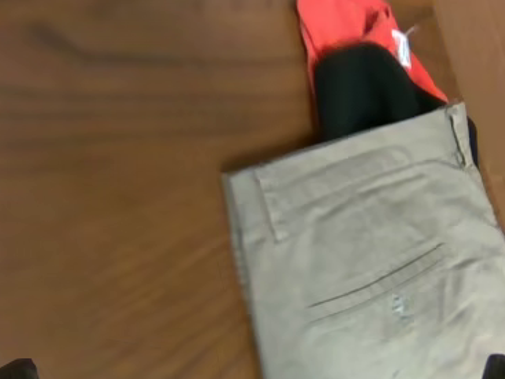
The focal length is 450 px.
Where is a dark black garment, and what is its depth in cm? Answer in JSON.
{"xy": [368, 95], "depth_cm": 35.0}
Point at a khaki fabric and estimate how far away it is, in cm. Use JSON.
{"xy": [387, 305], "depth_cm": 33.0}
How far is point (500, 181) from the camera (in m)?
0.45
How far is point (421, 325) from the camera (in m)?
0.34
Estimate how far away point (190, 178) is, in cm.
31.1
